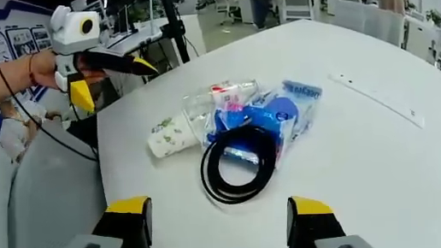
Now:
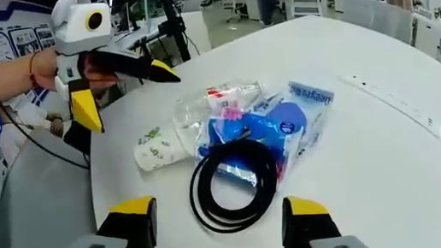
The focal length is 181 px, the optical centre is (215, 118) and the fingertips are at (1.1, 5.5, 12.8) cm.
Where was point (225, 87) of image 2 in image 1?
[227, 84]
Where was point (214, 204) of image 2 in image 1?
[222, 181]
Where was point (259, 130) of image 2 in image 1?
[258, 119]
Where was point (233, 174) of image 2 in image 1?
[238, 156]
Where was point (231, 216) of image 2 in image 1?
[236, 191]
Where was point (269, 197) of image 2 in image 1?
[269, 173]
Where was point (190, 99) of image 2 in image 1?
[194, 95]
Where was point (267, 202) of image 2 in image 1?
[267, 177]
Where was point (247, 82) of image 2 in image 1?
[246, 80]
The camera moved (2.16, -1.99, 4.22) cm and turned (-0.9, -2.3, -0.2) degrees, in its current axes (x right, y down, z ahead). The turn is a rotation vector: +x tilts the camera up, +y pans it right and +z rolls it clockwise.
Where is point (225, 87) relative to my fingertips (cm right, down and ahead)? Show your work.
Same point in image 1: (227, 84)
Lens distortion: small
Corrected for the turn = (227, 84) rotated by (0.9, 2.3, 0.2) degrees = (234, 81)
Shift in x = 234 - 225 = 9 px, too small to triangulate
Depth by eye ≈ 31.5 cm
Right of the camera = (x - centre x) × depth / focal length = (225 - 215) × 31.5 / 181 = 1.7 cm
Down from the camera = (y - centre y) × depth / focal length = (87 - 118) × 31.5 / 181 = -5.4 cm
Offset = (right, down, depth) - fingertips = (1.7, -5.4, 31.5) - (1.1, 5.5, 12.8) = (0.6, -10.9, 18.7) cm
If I closed now, would that point be between the fingertips? no
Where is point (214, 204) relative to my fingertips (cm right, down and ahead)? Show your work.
Same point in image 1: (222, 181)
Lens distortion: too large to triangulate
Depth by eye ≈ 20.8 cm
Right of the camera ≈ 0.0 cm
Down from the camera ≈ 10.8 cm
Offset = (right, down, depth) - fingertips = (0.0, 10.8, 20.8) - (1.1, 5.5, 12.8) = (-1.1, 5.3, 8.0) cm
If I closed now, would that point be between the fingertips? no
